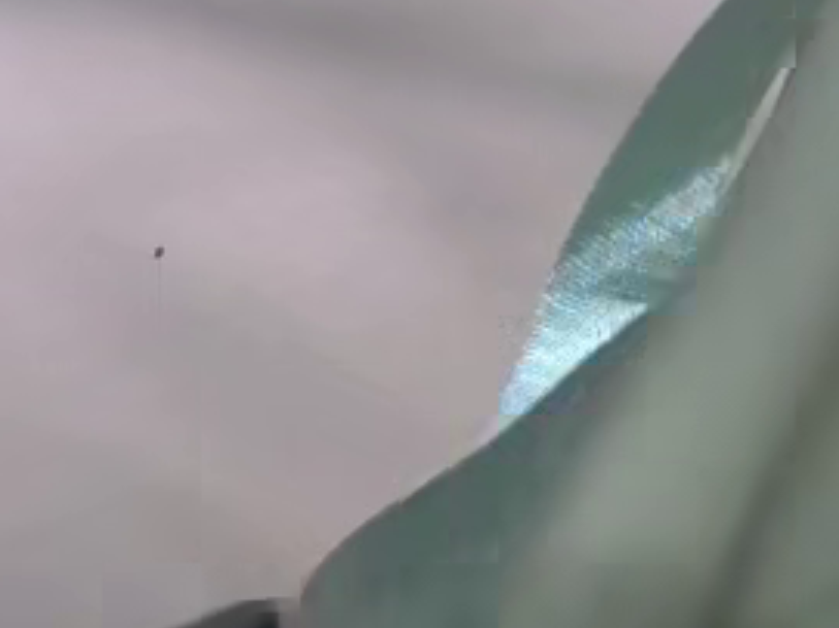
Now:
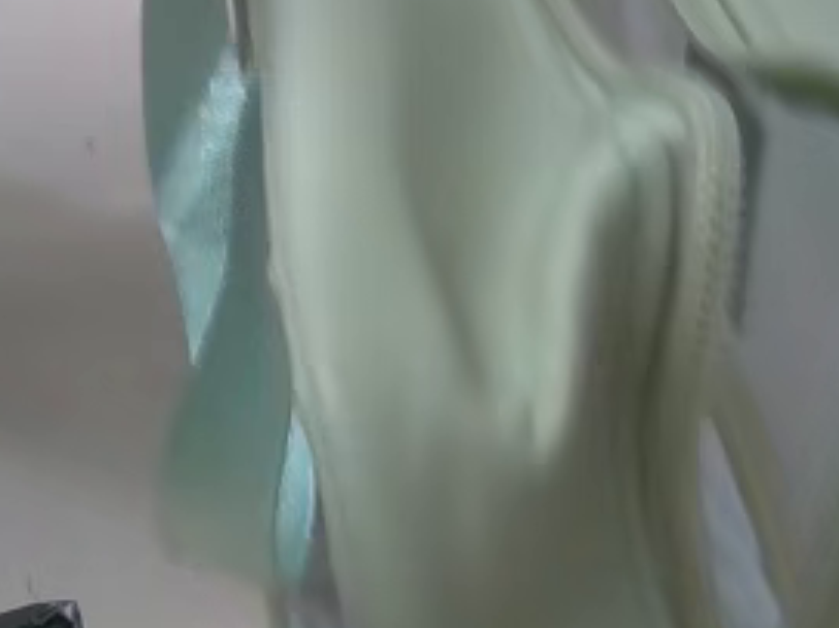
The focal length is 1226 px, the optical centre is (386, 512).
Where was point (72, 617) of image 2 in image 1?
on the gripper
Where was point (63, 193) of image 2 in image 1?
out of view
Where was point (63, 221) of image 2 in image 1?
out of view
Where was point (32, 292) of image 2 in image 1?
out of view
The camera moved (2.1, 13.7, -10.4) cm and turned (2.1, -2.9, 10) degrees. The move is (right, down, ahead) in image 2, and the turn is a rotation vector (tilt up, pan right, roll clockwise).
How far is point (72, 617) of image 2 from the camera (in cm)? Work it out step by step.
Match in image 1: it moves with the camera, so can't triangulate
Depth ≈ 10.0 cm
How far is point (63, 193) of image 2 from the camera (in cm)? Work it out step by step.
Match in image 1: out of view, so can't triangulate
Depth ≈ 33.9 cm
